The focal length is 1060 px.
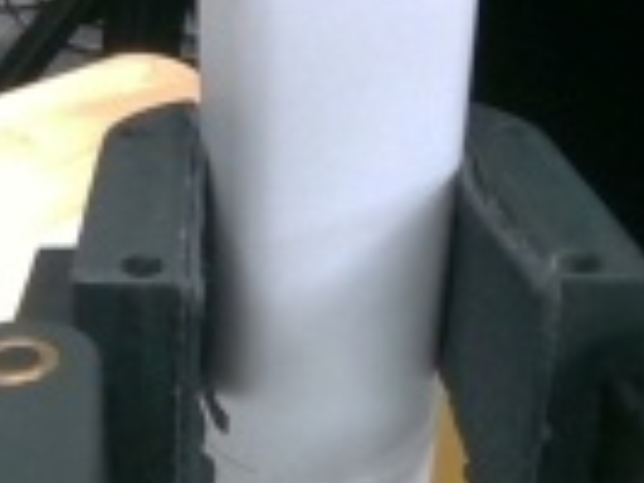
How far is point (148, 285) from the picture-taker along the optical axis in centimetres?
7.5

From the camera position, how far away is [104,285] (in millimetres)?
75

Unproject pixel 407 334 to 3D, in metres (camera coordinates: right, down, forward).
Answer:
(0.007, 0.008, 0.096)

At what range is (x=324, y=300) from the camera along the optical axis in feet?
0.303

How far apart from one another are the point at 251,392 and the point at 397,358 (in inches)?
0.53

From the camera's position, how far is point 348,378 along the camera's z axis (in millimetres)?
95

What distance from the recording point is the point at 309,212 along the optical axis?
0.293 feet

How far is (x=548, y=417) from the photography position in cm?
8.1

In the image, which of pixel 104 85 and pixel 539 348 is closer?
pixel 539 348

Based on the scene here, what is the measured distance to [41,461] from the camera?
61 millimetres

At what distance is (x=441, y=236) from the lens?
95mm

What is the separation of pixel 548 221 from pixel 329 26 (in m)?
0.023

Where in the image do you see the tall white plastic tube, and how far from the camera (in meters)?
(348, 109), 0.086 meters

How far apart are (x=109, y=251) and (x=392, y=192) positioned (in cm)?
2.5

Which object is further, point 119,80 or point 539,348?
point 119,80

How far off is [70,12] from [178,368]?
1203 mm

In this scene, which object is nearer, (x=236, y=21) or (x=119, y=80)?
(x=236, y=21)

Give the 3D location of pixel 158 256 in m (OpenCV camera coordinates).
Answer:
(-0.012, 0.001, 0.078)
